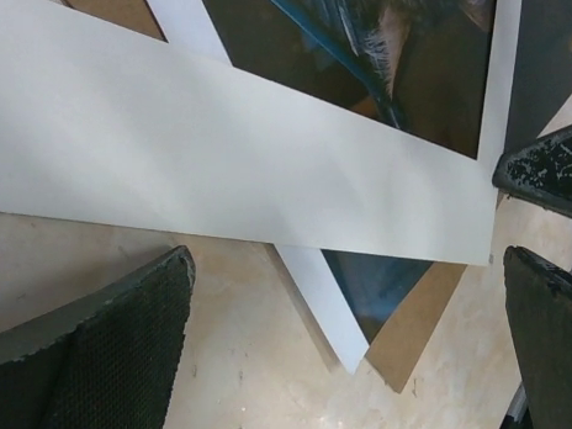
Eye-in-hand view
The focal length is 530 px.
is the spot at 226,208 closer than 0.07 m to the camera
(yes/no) No
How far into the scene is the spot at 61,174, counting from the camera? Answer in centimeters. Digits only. 13.7
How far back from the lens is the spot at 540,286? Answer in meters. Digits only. 0.114
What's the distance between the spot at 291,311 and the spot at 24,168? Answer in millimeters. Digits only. 95
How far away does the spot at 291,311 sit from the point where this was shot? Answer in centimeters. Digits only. 18.7
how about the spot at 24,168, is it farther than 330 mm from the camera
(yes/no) No
